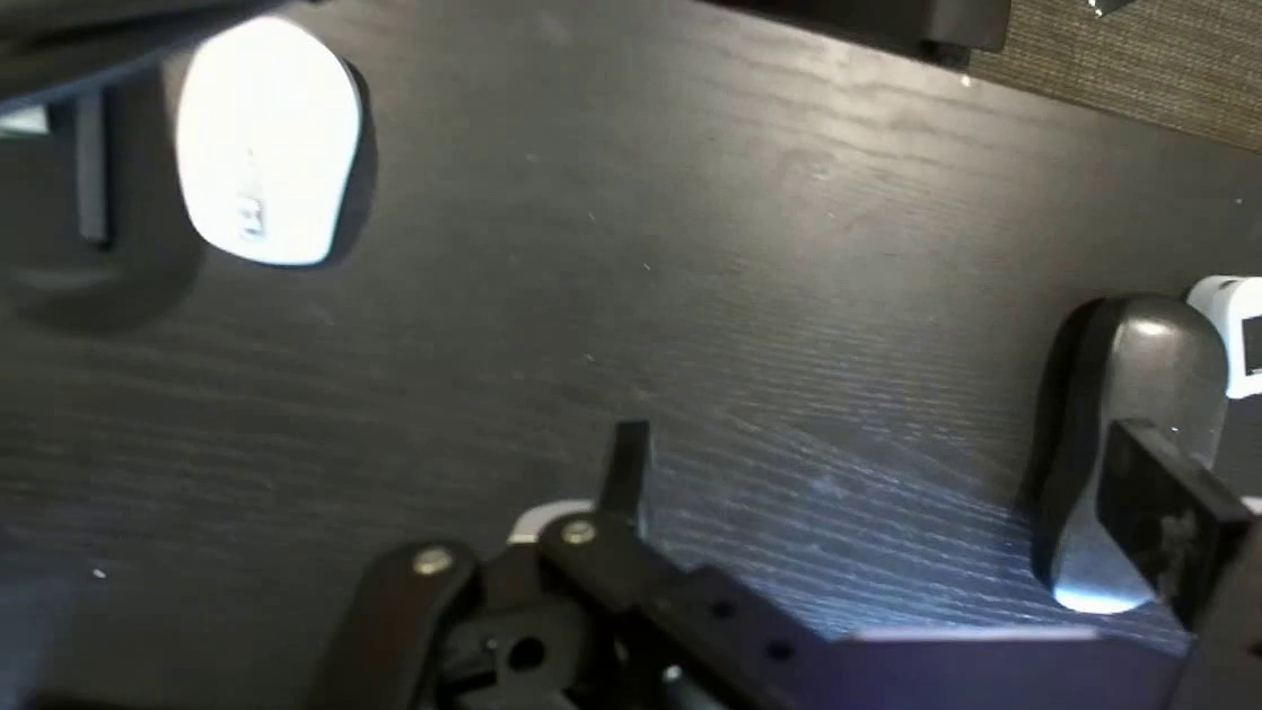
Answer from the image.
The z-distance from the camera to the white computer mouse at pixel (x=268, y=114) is 33.0 centimeters.
